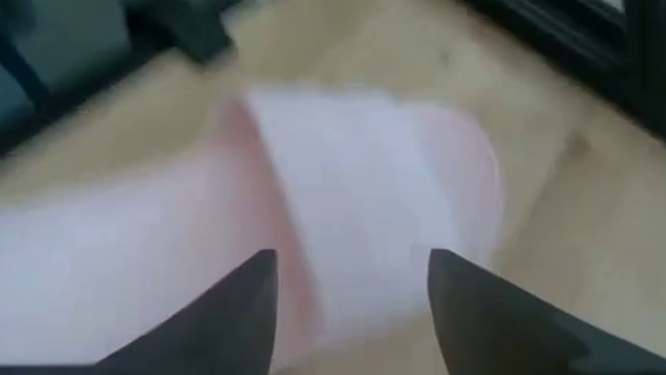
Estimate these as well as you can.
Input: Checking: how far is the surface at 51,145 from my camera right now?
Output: 192 mm
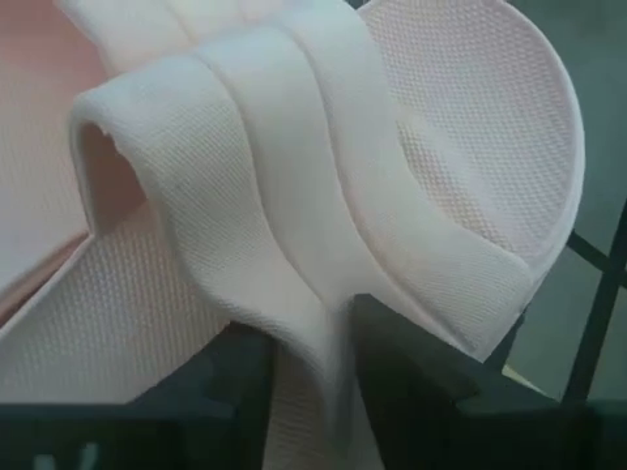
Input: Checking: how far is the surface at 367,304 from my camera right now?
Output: 99 mm
